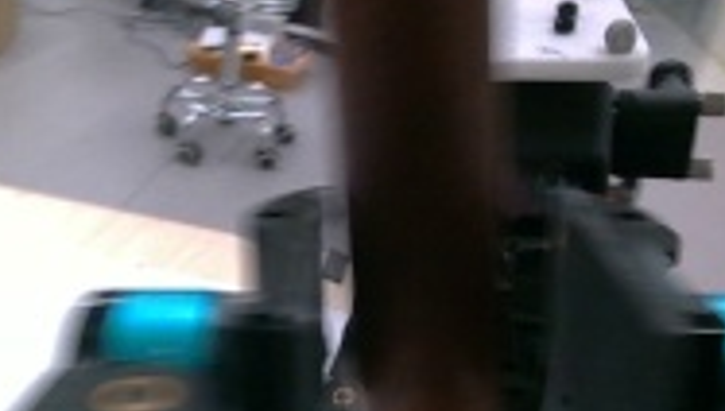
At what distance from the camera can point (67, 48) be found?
9.816 ft

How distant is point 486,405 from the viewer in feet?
0.29

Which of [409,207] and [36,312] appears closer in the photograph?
[409,207]

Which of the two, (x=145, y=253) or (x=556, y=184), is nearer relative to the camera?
(x=556, y=184)

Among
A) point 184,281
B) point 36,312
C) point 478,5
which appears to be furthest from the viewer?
point 184,281

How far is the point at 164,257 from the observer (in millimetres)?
559

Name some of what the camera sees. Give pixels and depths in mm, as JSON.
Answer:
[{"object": "brown handle", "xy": [412, 106], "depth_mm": 78}]

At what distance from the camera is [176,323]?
0.08 m

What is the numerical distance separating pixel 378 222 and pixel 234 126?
8.050 feet

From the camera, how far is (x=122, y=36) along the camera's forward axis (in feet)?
10.54

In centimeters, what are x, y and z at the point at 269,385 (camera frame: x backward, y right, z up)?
(-7.7, -0.9, -1.7)

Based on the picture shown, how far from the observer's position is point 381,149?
0.08m

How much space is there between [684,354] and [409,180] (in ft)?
0.10

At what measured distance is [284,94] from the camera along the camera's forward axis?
3.00m

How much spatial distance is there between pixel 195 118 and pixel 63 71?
0.63 m

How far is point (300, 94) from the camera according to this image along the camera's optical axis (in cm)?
302.3

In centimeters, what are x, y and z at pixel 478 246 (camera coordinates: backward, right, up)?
(-8.3, 1.2, -0.4)
